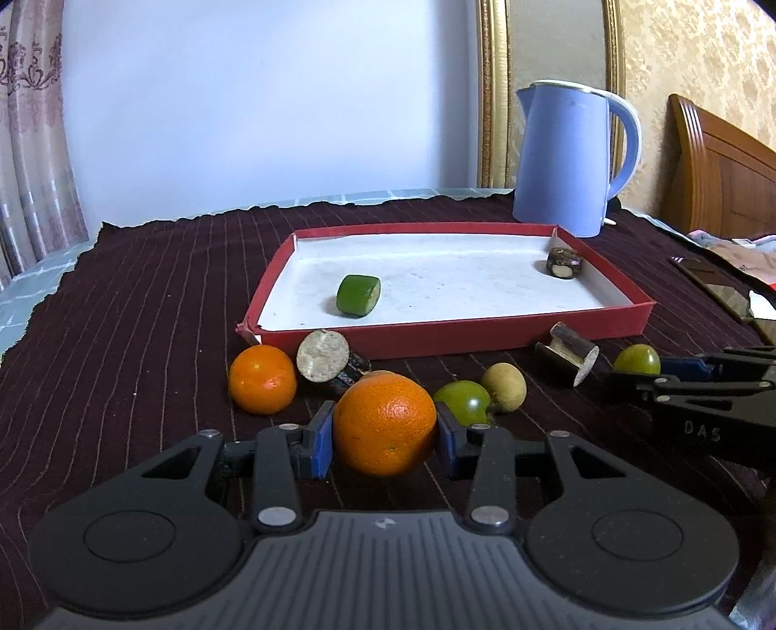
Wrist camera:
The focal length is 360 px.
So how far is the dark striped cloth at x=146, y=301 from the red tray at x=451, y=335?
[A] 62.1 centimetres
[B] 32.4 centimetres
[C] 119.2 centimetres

B

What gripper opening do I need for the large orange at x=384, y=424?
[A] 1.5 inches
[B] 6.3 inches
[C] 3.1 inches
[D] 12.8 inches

A

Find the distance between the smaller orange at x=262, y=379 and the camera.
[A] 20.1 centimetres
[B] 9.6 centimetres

A

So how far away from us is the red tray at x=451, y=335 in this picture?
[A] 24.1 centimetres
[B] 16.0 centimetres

A

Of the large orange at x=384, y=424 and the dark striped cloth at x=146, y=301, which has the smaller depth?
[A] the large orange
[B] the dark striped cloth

A

